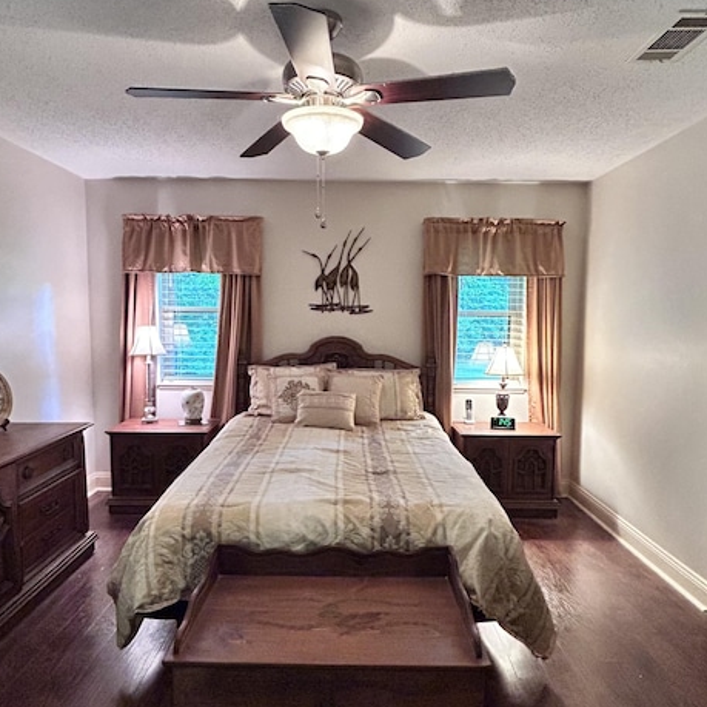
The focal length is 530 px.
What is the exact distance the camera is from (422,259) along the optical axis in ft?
14.7

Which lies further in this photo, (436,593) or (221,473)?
(221,473)

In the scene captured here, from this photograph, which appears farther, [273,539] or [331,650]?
[273,539]

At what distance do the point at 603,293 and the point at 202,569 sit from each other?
3476mm

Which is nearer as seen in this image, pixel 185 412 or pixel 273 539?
pixel 273 539

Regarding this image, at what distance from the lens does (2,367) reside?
11.0ft

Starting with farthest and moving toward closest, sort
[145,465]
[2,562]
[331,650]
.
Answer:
[145,465], [2,562], [331,650]

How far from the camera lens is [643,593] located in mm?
2973

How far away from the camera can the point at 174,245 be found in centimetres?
438

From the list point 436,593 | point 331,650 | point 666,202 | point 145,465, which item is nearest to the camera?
point 331,650

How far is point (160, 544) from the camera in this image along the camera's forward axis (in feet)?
7.23

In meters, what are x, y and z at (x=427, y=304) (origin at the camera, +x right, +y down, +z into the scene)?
(0.61, -0.40, 4.45)

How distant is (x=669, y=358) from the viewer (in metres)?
3.25

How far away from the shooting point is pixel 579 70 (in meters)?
2.42

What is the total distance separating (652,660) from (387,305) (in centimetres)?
298

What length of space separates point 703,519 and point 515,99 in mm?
2434

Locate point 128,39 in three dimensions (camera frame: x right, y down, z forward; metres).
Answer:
(-0.89, -1.23, 2.13)

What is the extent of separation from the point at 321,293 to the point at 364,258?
466 millimetres

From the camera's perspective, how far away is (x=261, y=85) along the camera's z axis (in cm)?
255

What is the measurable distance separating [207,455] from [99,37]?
2.04 m

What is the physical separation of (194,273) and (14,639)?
2873 mm

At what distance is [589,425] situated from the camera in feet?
14.2

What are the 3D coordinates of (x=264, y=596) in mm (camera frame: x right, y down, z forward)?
(-341, 928, 1996)
